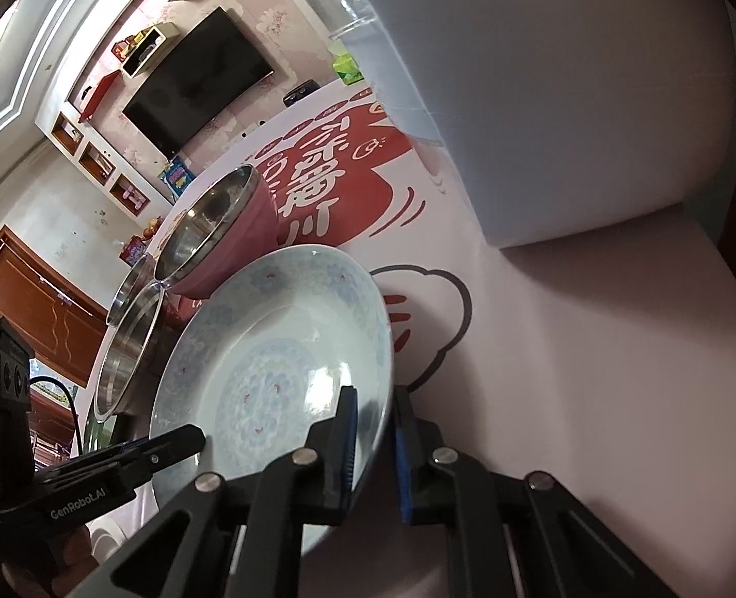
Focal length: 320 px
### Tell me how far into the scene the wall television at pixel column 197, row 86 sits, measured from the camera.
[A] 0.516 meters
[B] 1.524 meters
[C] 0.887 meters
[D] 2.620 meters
[B] 1.524 meters

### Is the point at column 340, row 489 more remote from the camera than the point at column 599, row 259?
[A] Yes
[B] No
[B] No

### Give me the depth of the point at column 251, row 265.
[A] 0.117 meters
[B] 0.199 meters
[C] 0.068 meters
[B] 0.199 meters

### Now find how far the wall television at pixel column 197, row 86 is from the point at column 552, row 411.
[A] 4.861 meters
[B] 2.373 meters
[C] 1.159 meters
[B] 2.373 meters

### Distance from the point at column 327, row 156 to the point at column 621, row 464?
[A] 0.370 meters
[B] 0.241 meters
[A] 0.370 meters

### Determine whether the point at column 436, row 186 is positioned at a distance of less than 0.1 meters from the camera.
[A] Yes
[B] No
[B] No

